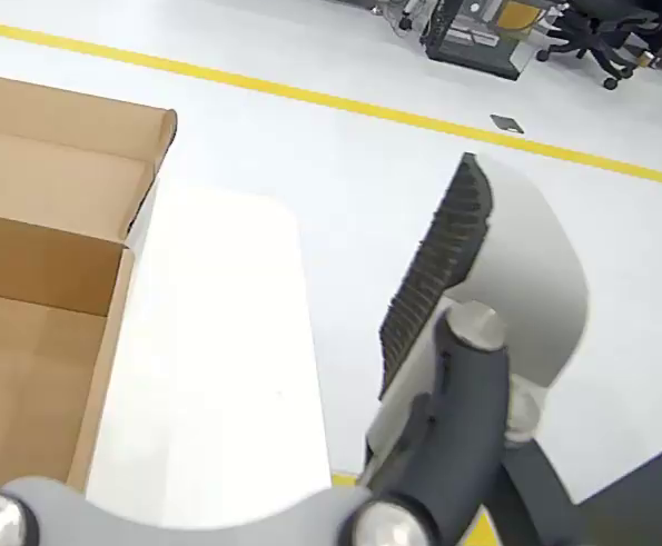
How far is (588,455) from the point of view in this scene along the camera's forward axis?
1.42 m

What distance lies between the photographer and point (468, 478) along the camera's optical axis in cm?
7.8

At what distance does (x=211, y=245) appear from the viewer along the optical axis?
0.44m

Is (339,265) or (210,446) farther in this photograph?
(339,265)

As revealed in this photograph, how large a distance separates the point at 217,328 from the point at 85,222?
0.402 feet

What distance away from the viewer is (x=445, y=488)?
7.6cm

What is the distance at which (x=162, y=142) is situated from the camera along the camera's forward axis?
0.48 m

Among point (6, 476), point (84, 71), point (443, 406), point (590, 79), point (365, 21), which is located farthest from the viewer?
point (590, 79)

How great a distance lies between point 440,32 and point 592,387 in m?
1.88

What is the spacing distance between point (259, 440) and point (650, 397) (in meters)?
1.54

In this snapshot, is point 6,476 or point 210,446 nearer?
point 6,476

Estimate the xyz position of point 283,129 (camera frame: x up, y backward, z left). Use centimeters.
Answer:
(49.9, -185.9, 17.8)

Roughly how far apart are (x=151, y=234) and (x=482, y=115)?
2296mm

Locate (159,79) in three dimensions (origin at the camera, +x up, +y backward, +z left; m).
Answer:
(0.705, -1.826, 0.637)

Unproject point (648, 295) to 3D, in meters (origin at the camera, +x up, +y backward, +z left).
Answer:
(-0.059, -1.924, -0.963)

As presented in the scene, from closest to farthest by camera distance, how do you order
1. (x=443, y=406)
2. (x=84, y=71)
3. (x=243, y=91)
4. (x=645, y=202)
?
1. (x=443, y=406)
2. (x=84, y=71)
3. (x=243, y=91)
4. (x=645, y=202)

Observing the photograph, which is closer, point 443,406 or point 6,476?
point 443,406

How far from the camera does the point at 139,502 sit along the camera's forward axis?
293 millimetres

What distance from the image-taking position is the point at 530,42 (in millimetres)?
3015

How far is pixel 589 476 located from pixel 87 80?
71.50 inches

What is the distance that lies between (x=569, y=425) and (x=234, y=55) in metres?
1.72

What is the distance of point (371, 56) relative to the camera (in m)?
2.52

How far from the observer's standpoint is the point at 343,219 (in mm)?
1648
